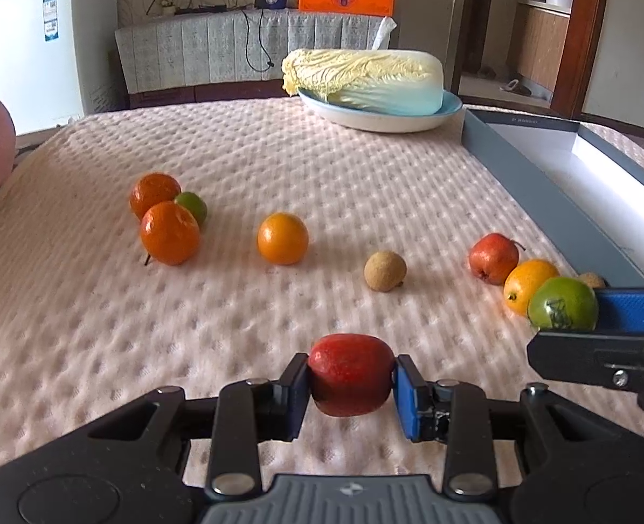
Verify: the red fruit at pixel column 351, row 375 has smaller depth from the camera than the napa cabbage at pixel column 366, row 79. (Y/N)
Answer: Y
Verify: point column 66, row 157 has smaller depth from the camera than point column 161, row 333. (Y/N)
Answer: N
Verify: point column 520, row 303 has smaller depth from the camera than point column 613, row 295. (Y/N)
Answer: N
Verify: point column 9, row 212 has smaller depth from the camera than point column 636, row 140. (Y/N)
Answer: Y
How far into the scene is point column 444, row 394, counting from the camera? I need it in centimeters.
Answer: 10.1
Q: distance between the red fruit at pixel column 351, row 375 and the napa cabbage at pixel column 366, row 79? I need it in centimeters.
Answer: 39.2
